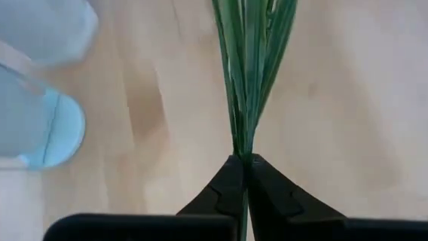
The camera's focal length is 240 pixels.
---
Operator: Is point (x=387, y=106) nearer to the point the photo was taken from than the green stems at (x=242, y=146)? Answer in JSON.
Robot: {"result": false}
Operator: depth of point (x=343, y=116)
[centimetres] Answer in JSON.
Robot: {"result_cm": 29.0}
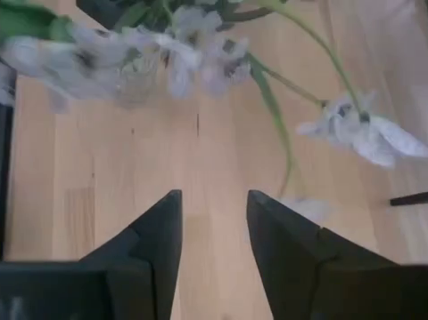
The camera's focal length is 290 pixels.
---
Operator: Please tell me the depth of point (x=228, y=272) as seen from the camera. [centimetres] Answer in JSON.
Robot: {"result_cm": 35.3}
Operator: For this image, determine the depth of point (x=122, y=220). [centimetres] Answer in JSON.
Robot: {"result_cm": 33.4}
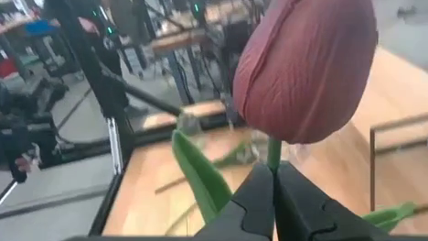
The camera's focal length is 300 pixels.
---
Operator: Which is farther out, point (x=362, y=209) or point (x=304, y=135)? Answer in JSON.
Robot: {"result": "point (x=362, y=209)"}
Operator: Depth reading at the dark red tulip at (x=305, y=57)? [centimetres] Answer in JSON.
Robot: {"result_cm": 8.4}
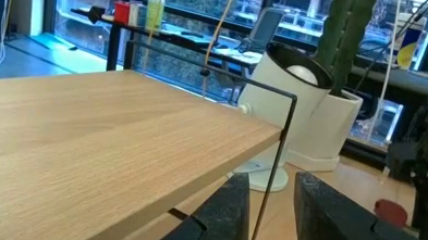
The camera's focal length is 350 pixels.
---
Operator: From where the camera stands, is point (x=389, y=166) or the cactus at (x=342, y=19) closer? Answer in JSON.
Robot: {"result": "cactus at (x=342, y=19)"}
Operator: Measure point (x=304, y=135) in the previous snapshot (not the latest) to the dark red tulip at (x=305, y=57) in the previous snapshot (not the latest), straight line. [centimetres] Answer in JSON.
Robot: {"result_cm": 2.4}
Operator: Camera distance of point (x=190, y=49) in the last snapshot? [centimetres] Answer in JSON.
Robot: {"result_cm": 228.6}
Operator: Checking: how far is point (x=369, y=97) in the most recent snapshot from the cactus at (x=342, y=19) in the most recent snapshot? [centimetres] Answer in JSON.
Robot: {"result_cm": 61.6}
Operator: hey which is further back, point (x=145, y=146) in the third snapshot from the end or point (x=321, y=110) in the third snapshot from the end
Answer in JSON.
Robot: {"result": "point (x=321, y=110) in the third snapshot from the end"}
